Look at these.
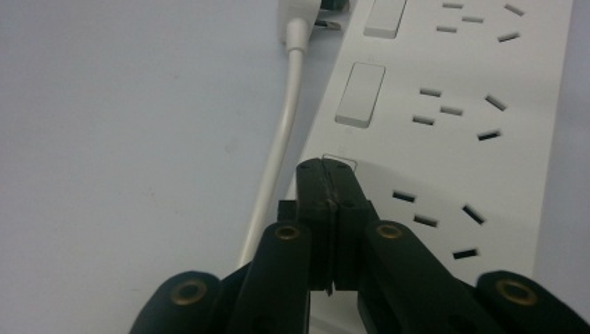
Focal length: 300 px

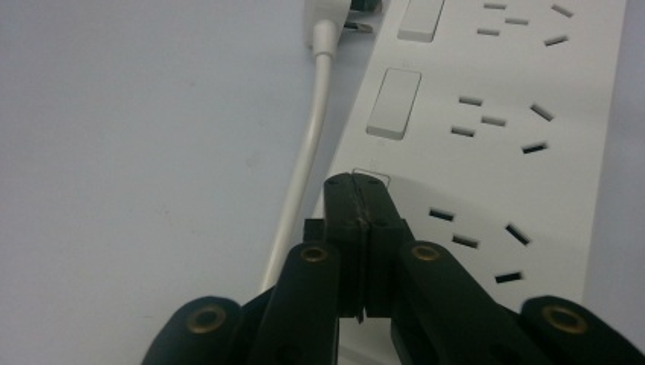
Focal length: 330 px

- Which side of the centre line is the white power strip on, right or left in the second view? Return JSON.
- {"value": "right"}
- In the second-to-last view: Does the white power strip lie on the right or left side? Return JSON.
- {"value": "right"}
